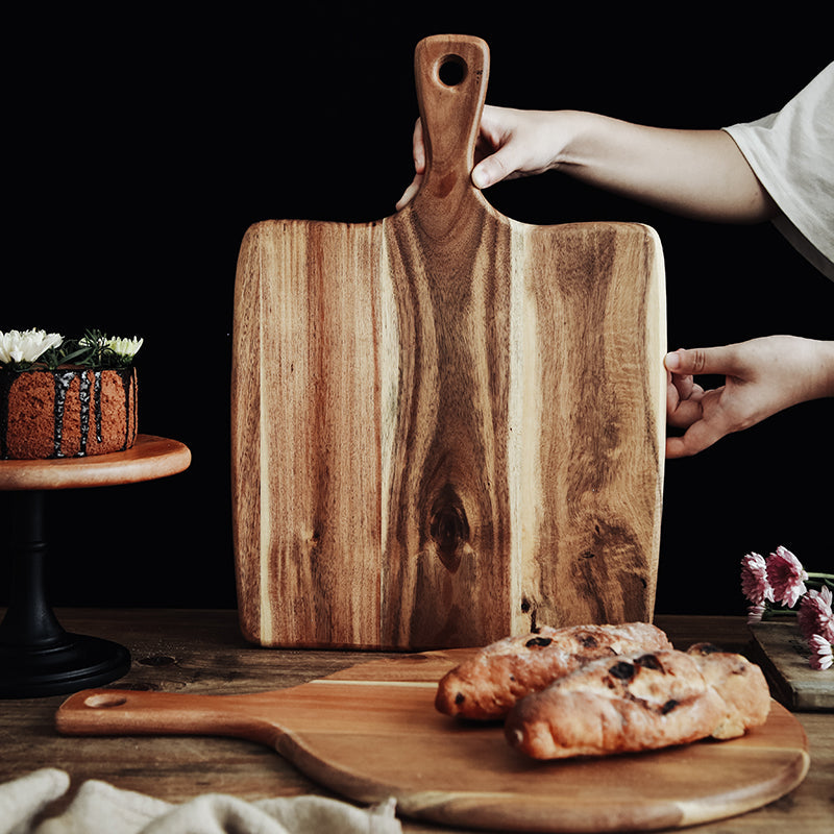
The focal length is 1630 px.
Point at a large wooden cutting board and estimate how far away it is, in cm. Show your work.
Position in the image: (444, 411)
Endpoints: (411, 644), (486, 48)
Apparent size = √((486 - 411)² + (644 - 48)²) = 601 px
Actual size ≈ 49.0 cm
Depth = focal length · actual size / apparent size = 1630 · 49.0 / 601 = 132.9 cm
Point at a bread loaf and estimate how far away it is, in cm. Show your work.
Position in the image: (640, 705)
Endpoints: (505, 726), (765, 684)
Apparent size = √((765 - 505)² + (726 - 684)²) = 263 px
Actual size ≈ 17.4 cm
Depth = focal length · actual size / apparent size = 1630 · 17.4 / 263 = 107.8 cm
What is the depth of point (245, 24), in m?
1.566
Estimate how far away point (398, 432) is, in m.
1.335
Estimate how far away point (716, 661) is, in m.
1.134
